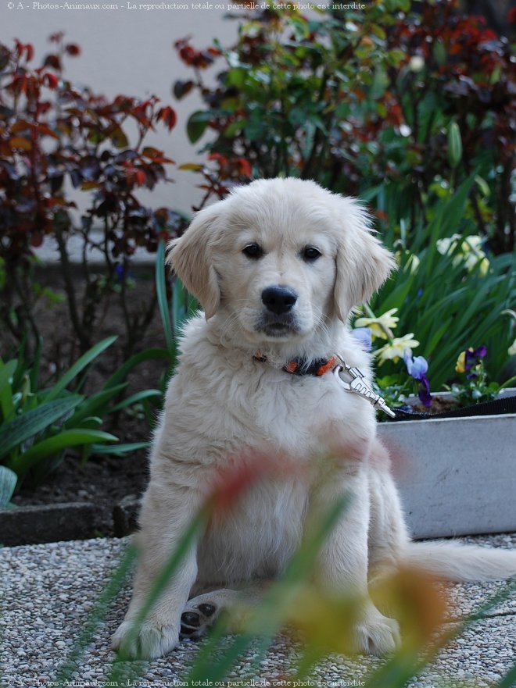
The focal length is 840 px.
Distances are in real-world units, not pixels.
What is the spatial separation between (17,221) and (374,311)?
5.40 feet

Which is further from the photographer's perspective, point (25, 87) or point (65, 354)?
point (65, 354)

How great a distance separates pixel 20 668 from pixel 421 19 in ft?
14.1

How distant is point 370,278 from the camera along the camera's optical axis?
246 cm

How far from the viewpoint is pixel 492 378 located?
11.8ft

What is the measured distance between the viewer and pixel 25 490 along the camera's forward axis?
3.43 metres

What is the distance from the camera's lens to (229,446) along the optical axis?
85.4 inches

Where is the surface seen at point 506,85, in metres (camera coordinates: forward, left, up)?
(4.50, -1.33, 1.39)

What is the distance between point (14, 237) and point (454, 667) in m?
2.78

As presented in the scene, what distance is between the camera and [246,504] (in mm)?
2229

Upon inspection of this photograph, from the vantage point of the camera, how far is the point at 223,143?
4645mm

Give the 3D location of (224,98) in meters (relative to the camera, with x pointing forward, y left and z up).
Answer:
(4.51, 0.18, 1.33)

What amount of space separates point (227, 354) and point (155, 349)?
3.81 feet

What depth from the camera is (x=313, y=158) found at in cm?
470

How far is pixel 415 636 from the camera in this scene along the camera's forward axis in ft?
3.55

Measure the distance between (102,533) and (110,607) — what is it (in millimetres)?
769

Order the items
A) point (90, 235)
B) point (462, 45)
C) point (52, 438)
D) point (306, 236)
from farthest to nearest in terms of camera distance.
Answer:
point (90, 235)
point (462, 45)
point (52, 438)
point (306, 236)

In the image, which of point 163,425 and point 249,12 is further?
point 249,12

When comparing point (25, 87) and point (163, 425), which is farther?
point (25, 87)

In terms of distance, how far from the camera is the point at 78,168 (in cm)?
374

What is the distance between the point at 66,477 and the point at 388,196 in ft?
8.10

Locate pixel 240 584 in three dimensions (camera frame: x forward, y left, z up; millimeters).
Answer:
(2387, 50, -686)

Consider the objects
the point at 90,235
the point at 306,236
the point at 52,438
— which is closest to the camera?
the point at 306,236
